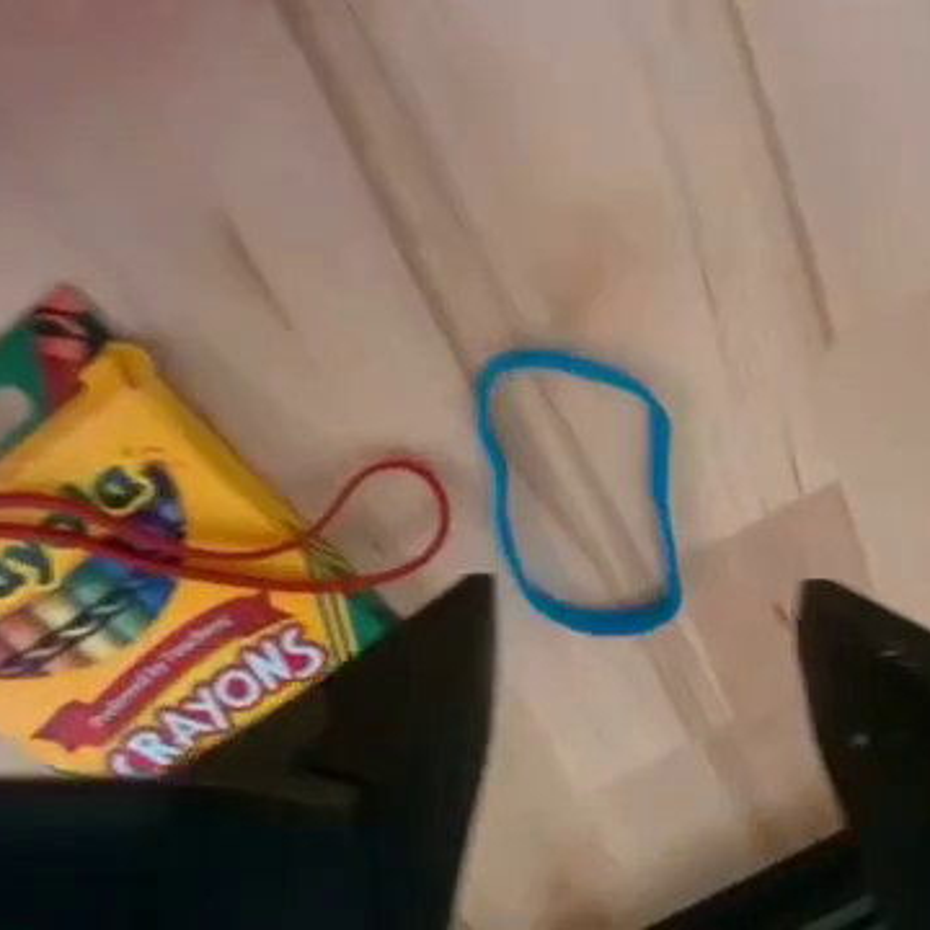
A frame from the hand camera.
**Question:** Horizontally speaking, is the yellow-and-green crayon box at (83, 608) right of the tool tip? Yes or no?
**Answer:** no

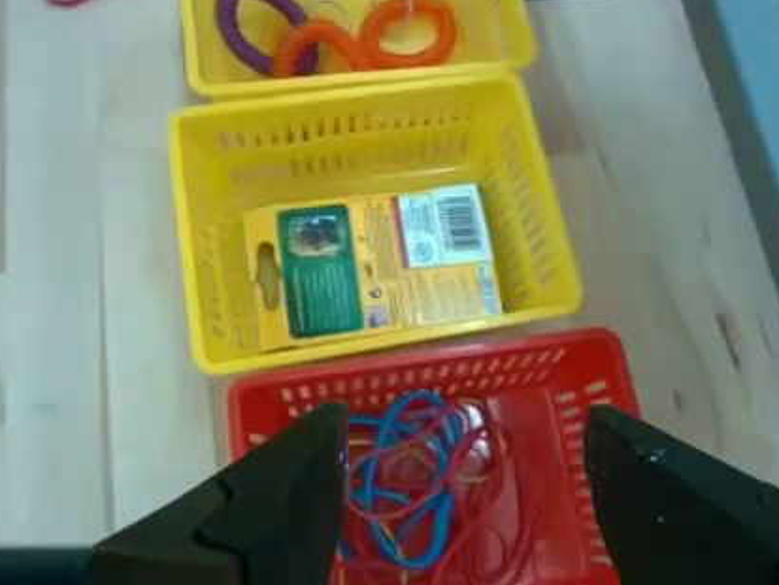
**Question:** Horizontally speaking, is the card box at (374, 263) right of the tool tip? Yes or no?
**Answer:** no

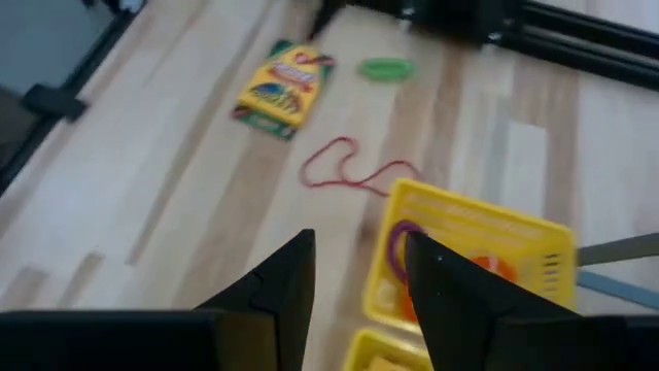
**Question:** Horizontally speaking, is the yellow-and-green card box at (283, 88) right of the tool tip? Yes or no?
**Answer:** no

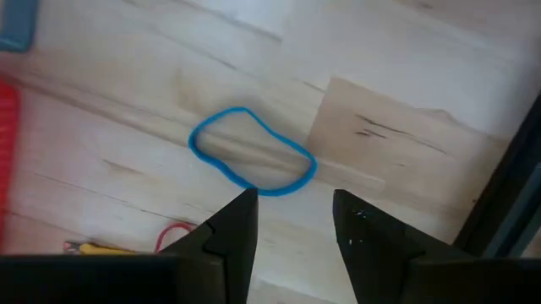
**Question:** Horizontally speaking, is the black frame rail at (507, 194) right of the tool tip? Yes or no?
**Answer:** yes

